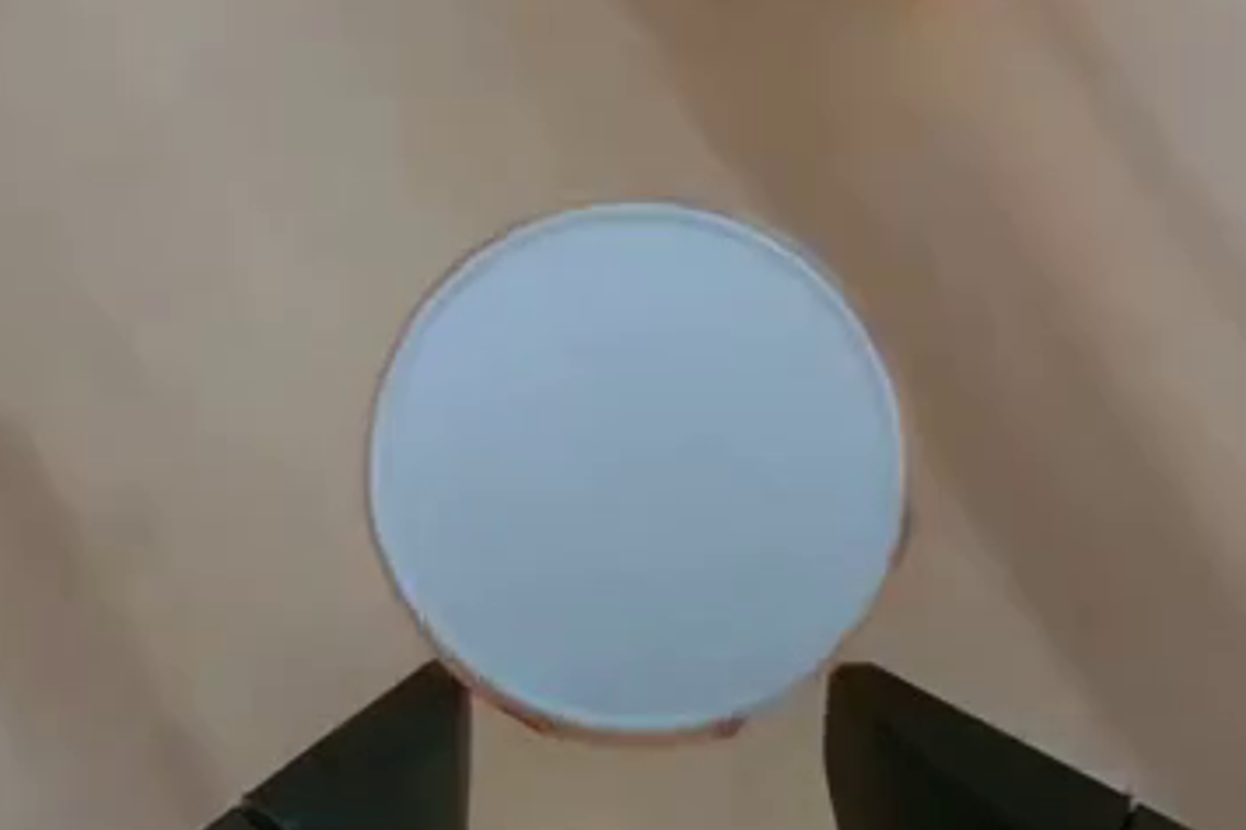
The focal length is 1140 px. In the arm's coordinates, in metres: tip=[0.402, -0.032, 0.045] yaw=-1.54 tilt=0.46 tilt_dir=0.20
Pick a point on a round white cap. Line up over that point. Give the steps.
Round white cap: pixel (638, 439)
Going straight down, the gripper lands at: (664, 704)
Error right in the image ≈ -0.002 m
Error up in the image ≈ 0.023 m
Image right, in the arm's axes = (cos(yaw), sin(yaw)) = (cos(-1.54), sin(-1.54)) = (0.031, -1.000)
Image up, in the arm's axes = (-sin(yaw), cos(yaw)) = (1.000, 0.031)
Move = error right * image right + error up * image up = -0.002 * (0.031, -1.000) + 0.023 * (1.000, 0.031) = (0.023, 0.003) m
New position = tip + move = (0.402, -0.032) + (0.023, 0.003) = (0.425, -0.029) m
Distance to move = sqrt(0.023^2 + 0.003^2) = 0.023 m
Already lined up (within 0.02 m)? 0.023 >= 0.02, so no
